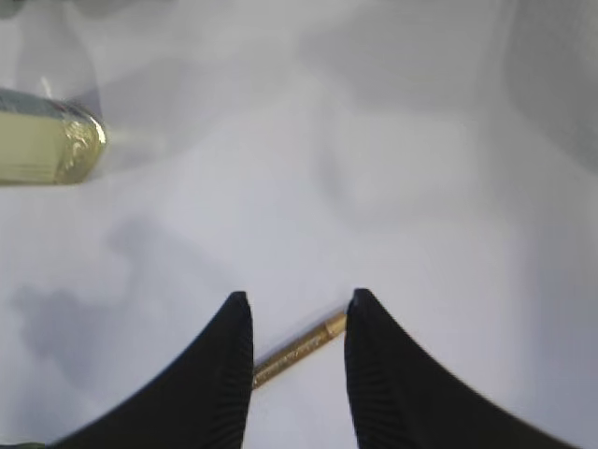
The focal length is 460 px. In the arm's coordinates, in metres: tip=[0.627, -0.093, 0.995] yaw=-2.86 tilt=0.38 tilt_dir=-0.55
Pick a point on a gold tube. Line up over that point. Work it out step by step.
Gold tube: pixel (327, 331)
Going straight down, the gripper lands at: (367, 200)
Offset right in the picture ≈ -0.024 m
Offset up in the picture ≈ -0.089 m
Picture right, in the arm's axes = (cos(yaw), sin(yaw)) = (cos(-2.86), sin(-2.86)) = (-0.961, -0.278)
Picture up, in the arm's axes = (-sin(yaw), cos(yaw)) = (0.278, -0.961)
Move = offset right × picture right + offset up × picture up = -0.024 × (-0.961, -0.278) + (-0.089) × (0.278, -0.961) = (-0.002, 0.092) m
Goal = tip + move = (0.627, -0.093) + (-0.002, 0.092) = (0.625, -0.001) m
Length of the move = √((-0.002)² + 0.092²) = 0.092 m
Already lined up (within 0.02 m)? 0.092 ≥ 0.02, so no
